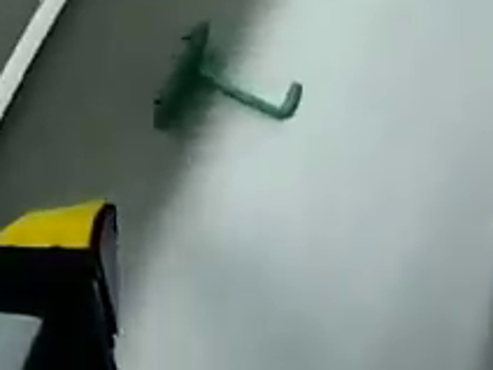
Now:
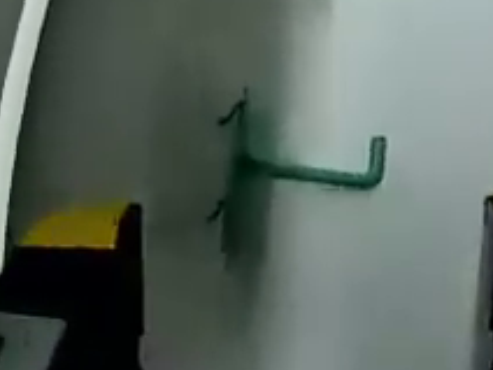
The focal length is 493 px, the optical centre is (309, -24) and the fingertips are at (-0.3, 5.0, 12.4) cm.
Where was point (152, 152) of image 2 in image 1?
[131, 51]
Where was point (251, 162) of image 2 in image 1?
[198, 73]
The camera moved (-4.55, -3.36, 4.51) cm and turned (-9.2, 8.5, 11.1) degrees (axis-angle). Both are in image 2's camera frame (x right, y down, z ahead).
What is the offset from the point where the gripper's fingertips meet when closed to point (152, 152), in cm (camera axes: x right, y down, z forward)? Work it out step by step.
In image 1: (131, 51)
Lens distortion: large, but it has little effect on this depth
Without the rotation = (131, 51) rotated by (9.2, -8.5, -11.1) degrees = (59, 16)
Shift in y = 16 - 152 = -136 px
Pixels from centre = 16 - (-24) = 40 px
Depth = (focal length * move down - pixels from centre * move ahead) / shift = (493 * (-3.36) - 40 * 4.51) / (-136) = (-1656.48 - 180.4) / (-136) = -1836.88 / (-136) = 13.5 cm
Right of the camera ≈ -4.7 cm
Down from the camera ≈ 5.2 cm
From the fingertips = (right, down, depth) - fingertips = (-4.7, 5.2, 13.5) - (-0.3, 5.0, 12.4) = (-4.4, 0.2, 1.1) cm
Between the fingers? maybe
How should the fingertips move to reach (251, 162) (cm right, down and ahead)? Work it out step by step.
In image 1: (198, 73)
Lens distortion: large, but it has little effect on this depth
Without the rotation = (198, 73) rotated by (9.2, -8.5, -11.1) degrees = (136, 22)
Shift in y = 22 - 162 = -140 px
Pixels from centre = 22 - (-24) = 46 px
Depth = (focal length * move down - pixels from centre * move ahead) / shift = (493 * (-3.36) - 46 * 4.51) / (-140) = (-1656.48 - 207.46) / (-140) = -1863.94 / (-140) = 13.3 cm
Right of the camera ≈ -1.7 cm
Down from the camera ≈ 5.3 cm
From the fingertips = (right, down, depth) - fingertips = (-1.7, 5.3, 13.3) - (-0.3, 5.0, 12.4) = (-1.4, 0.3, 0.9) cm
Between the fingers? maybe
